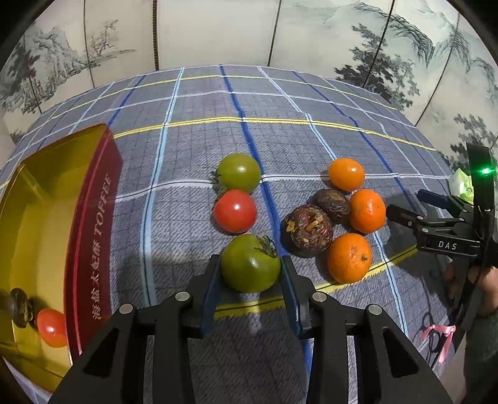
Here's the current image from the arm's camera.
Query: Looking at the large green tomato at <249, 269>, would the dark brown fruit at <331, 201> have to come closer to the camera or go farther from it to end up there?
Result: closer
Query: Looking at the picture, would you say the dark brown fruit at <331, 201> is left or right of the red tomato at <234, 212>?
Result: right
Query: Is the red tomato at <234, 212> narrow enough to go between the gripper's fingers at their full opening of 6 centimeters?
Result: Yes.
Query: Versus the large green tomato at <249, 269>, is the dark brown fruit at <331, 201> further right or further left in the image?
Result: right
Query: The dark brown fruit at <331, 201> doesn't move. Which direction in the frame, up or down, does the large green tomato at <249, 269> have to travel to reach it?
Result: up
Query: Robot gripper fingers open to 9 centimeters: is the large green tomato at <249, 269> too wide to fit between them?
Result: No.
